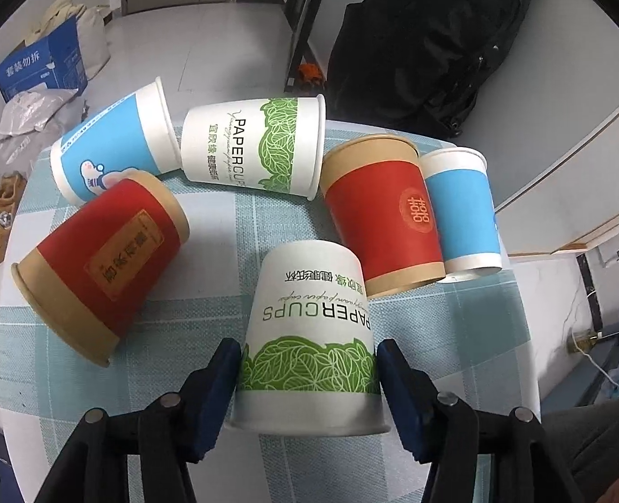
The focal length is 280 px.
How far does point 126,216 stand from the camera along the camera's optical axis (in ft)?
0.325

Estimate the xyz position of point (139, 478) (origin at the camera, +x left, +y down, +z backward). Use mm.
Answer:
(92, 118, -89)

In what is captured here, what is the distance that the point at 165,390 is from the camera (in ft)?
0.384

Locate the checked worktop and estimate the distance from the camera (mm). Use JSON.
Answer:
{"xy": [201, 250], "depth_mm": 156}

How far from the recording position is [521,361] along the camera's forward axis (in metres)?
0.176

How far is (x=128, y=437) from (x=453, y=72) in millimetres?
425

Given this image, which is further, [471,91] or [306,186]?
[471,91]

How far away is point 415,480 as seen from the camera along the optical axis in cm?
12.1

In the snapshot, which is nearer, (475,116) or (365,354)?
(365,354)

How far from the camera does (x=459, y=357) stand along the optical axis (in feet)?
0.542

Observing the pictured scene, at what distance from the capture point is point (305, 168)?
0.145 meters

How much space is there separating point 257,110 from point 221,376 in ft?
0.431

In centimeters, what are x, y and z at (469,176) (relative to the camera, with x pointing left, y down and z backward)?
(-10.3, -5.1, -15.5)

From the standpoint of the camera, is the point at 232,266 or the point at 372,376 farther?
the point at 232,266

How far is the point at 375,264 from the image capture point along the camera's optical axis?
135 mm

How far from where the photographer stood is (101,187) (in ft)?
0.419

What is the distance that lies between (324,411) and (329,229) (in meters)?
0.126

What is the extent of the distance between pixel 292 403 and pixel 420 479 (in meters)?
0.132

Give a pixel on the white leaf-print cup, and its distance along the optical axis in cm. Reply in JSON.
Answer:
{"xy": [313, 344], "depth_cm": 8.9}
